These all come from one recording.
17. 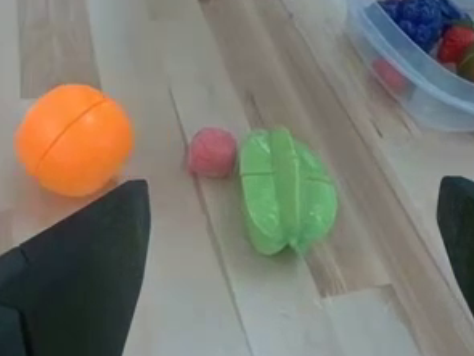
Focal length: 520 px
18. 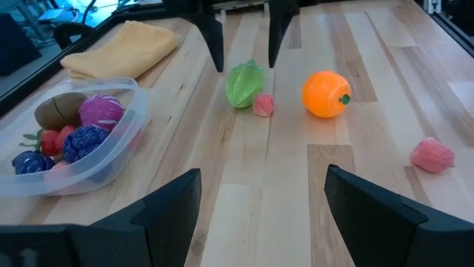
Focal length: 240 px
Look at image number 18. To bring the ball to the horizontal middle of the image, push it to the right.
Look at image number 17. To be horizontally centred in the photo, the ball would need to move right.
